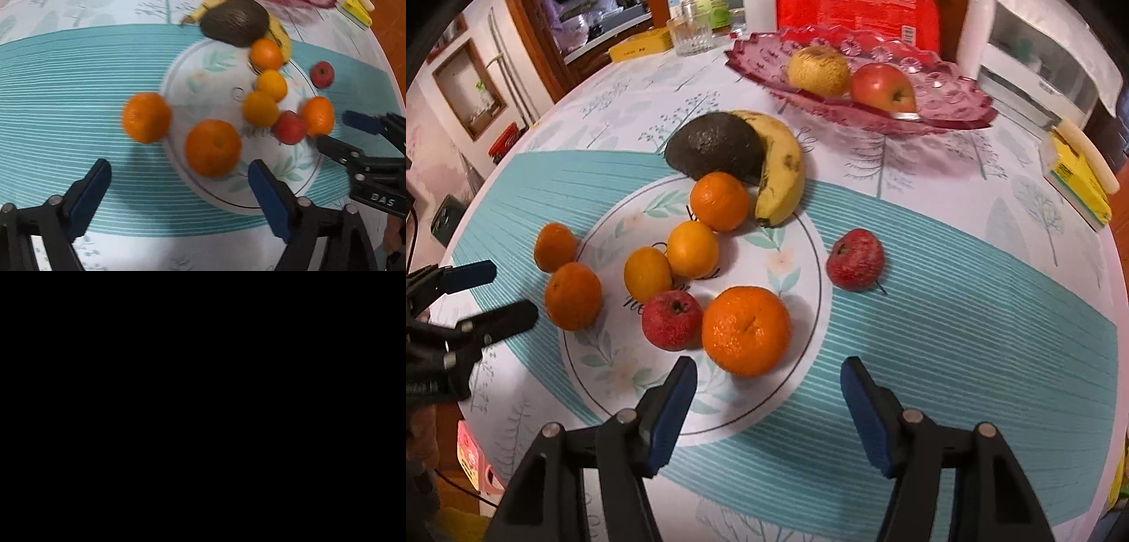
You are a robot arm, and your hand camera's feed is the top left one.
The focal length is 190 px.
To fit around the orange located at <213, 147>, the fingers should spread 1.7 in.
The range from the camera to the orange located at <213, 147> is 5.2 in.
